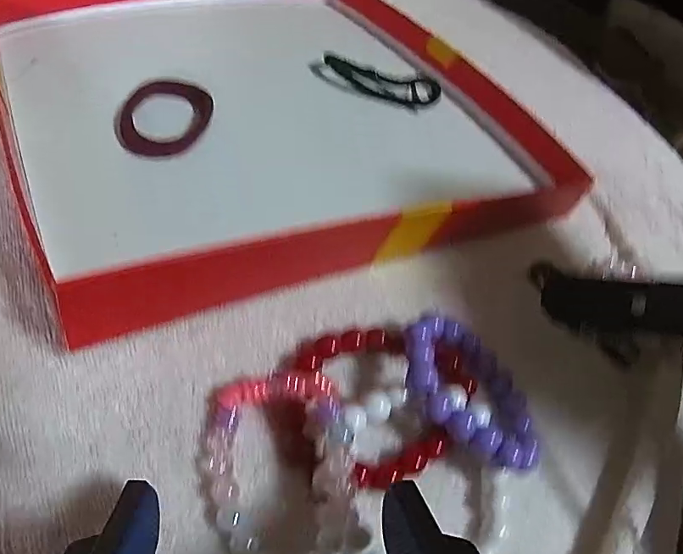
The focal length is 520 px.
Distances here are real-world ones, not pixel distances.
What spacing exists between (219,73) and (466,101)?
15.4cm

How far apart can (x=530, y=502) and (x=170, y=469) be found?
116 mm

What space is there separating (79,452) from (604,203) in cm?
33.1

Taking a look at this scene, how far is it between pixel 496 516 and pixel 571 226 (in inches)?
7.16

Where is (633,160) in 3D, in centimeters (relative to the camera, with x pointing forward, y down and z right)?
(41.0, -11.3, 26.5)

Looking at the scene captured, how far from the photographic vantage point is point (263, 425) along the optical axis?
144 millimetres

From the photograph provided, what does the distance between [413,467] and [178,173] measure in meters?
0.14

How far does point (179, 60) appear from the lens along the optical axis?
10.20 inches

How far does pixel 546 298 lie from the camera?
0.585ft

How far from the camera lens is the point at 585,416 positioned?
0.19m

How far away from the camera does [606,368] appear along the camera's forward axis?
0.681 ft

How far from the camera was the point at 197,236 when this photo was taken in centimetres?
17.9

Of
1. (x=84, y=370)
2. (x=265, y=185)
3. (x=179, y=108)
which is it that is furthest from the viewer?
(x=179, y=108)

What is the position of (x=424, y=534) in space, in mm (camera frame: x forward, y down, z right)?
(90, 48, 17)

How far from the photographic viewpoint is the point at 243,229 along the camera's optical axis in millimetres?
187

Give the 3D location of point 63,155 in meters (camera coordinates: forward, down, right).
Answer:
(0.190, -0.054, -0.112)

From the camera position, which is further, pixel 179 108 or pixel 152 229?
pixel 179 108

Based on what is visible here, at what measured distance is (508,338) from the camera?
198mm

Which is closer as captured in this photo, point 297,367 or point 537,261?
point 297,367

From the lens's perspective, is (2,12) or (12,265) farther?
(2,12)

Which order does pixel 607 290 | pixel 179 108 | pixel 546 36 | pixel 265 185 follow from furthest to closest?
pixel 546 36
pixel 179 108
pixel 265 185
pixel 607 290

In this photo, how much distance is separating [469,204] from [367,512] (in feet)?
0.39

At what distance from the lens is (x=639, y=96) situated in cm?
78.1
